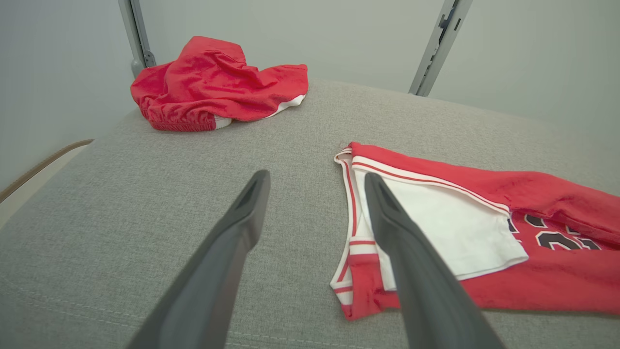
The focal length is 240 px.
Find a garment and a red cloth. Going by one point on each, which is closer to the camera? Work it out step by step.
Garment: pixel (494, 217), depth: about 22.1 cm
Red cloth: pixel (203, 86), depth: about 30.9 cm
Depths: 22.1 < 30.9
Answer: garment
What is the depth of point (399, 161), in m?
0.266
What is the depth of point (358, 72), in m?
0.844
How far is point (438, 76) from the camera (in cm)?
82.6
